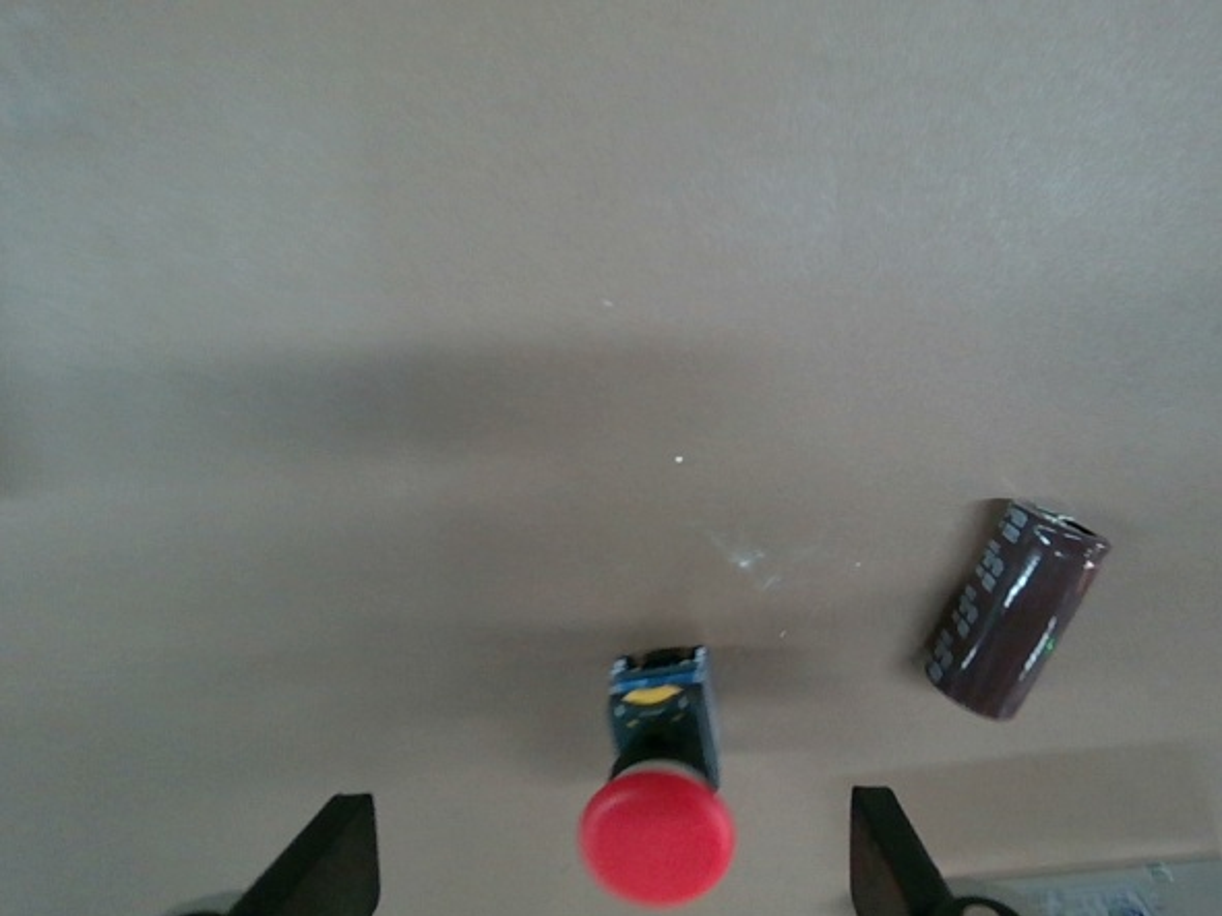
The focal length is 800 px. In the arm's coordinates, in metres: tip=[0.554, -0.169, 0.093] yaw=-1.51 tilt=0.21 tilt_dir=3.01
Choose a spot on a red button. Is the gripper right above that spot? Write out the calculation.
Red button: pixel (654, 840)
Spot straight below the gripper: (648, 608)
Offset right in the picture ≈ 0.005 m
Offset up in the picture ≈ -0.027 m
Picture right, in the arm's axes = (cos(yaw), sin(yaw)) = (cos(-1.51), sin(-1.51)) = (0.061, -0.998)
Picture up, in the arm's axes = (-sin(yaw), cos(yaw)) = (0.998, 0.061)
Move = offset right × picture right + offset up × picture up = 0.005 × (0.061, -0.998) + (-0.027) × (0.998, 0.061) = (-0.027, -0.007) m
Target = tip + move = (0.554, -0.169) + (-0.027, -0.007) = (0.527, -0.176) m
Distance to move = √((-0.027)² + (-0.007)²) = 0.028 m
Lined up (within 0.02 m)? 0.028 ≥ 0.02, so no
